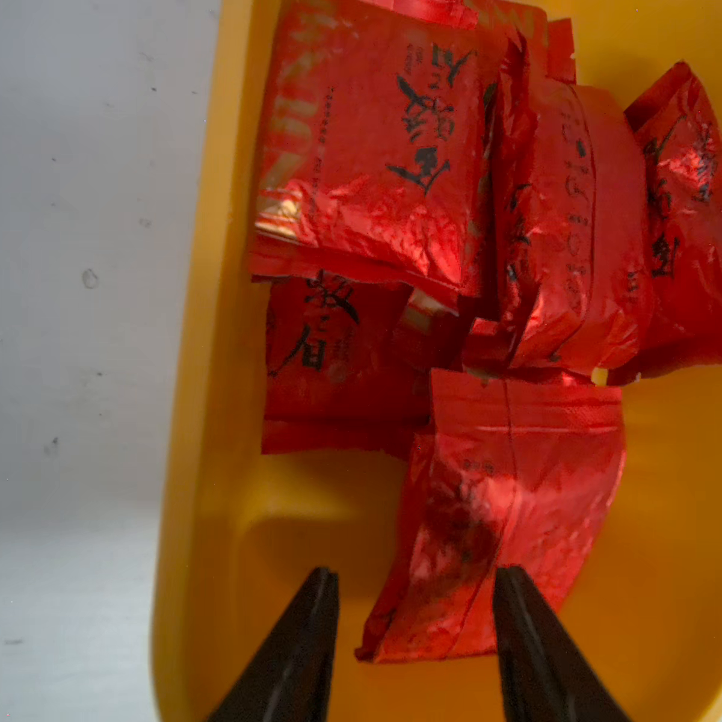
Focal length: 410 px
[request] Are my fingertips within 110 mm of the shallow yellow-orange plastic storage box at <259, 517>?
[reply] yes
